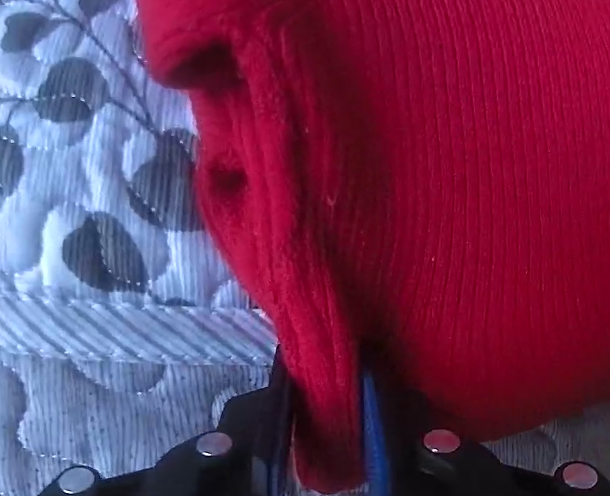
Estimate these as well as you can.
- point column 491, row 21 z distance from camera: 11.4 centimeters
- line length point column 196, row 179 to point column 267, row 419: 6.6 centimeters
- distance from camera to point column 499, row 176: 11.2 centimeters
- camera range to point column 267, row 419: 8.5 centimeters
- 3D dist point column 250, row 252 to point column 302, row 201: 2.0 centimeters
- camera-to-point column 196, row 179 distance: 11.9 centimeters
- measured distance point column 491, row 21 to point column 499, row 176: 4.8 centimeters
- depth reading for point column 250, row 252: 11.0 centimeters
